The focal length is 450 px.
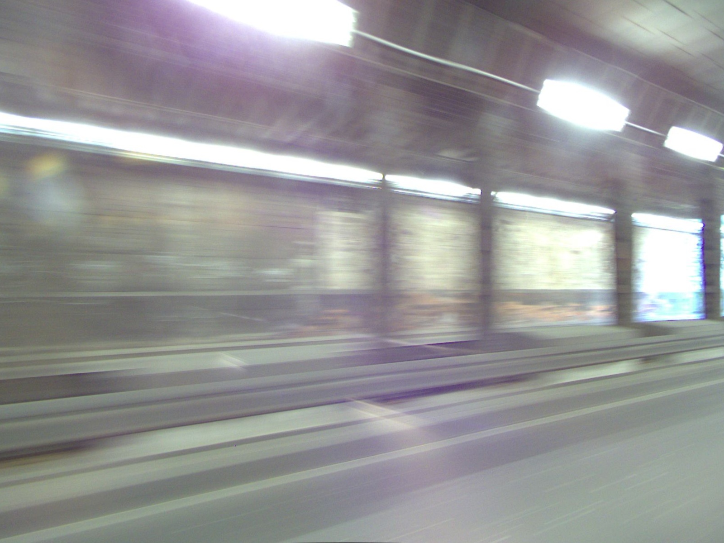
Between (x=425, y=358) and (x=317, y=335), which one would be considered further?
(x=317, y=335)

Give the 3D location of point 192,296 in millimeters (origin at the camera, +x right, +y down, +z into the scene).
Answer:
(-3768, 534, 9806)

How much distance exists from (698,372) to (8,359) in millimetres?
11877

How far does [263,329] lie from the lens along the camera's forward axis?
10.7m

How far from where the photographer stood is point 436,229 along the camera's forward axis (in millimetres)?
13854

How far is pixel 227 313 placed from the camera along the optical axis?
10.2 metres

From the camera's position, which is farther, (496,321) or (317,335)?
(317,335)

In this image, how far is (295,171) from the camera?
11082 mm

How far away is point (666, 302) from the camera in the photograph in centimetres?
2111

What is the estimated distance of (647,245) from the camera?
20.5m

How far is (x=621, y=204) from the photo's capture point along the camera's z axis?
7863mm

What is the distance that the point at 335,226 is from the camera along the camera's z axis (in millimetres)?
11915

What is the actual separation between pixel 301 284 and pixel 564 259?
1100cm

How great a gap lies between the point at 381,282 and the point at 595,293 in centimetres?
1594

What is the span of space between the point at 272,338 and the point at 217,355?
1734mm

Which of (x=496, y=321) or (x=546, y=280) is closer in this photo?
(x=496, y=321)

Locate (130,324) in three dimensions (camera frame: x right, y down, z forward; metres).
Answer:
(-4.85, 1.06, 9.17)

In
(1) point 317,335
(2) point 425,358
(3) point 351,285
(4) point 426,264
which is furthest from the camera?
(4) point 426,264

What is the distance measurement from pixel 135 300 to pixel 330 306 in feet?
15.3

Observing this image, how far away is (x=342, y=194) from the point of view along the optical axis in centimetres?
1208

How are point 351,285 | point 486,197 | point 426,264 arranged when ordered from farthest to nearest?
point 426,264
point 351,285
point 486,197

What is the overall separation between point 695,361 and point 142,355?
33.7 feet

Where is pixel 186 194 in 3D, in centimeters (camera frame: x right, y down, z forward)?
(-392, -165, 981)
